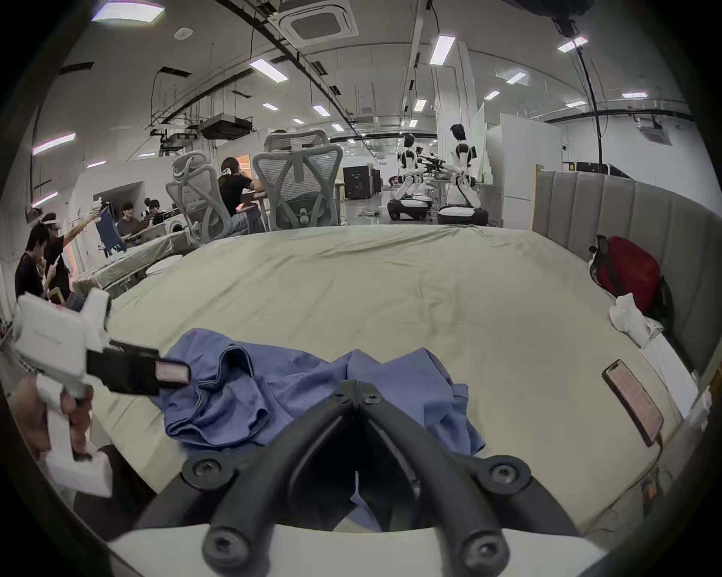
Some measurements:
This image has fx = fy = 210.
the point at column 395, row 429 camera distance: 6.6 cm
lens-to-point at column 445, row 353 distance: 27.6 cm
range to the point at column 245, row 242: 99.0 cm
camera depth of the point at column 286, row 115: 540.9 cm
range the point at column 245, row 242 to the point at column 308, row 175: 50.7 cm
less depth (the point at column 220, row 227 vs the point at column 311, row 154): the point at column 311, row 154
